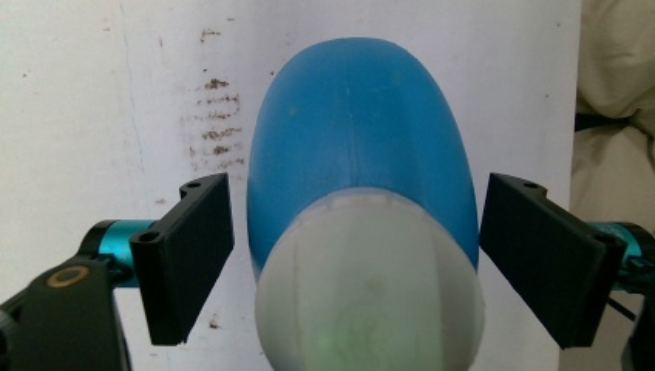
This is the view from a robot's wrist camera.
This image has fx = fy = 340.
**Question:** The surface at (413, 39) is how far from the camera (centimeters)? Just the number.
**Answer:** 21.6

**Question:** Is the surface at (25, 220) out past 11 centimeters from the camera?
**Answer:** Yep

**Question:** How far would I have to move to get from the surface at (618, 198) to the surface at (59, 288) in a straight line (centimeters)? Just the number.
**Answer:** 44.1

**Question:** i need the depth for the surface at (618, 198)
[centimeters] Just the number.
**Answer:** 33.7

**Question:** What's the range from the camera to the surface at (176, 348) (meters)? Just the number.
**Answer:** 0.264

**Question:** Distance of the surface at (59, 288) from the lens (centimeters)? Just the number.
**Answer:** 6.1

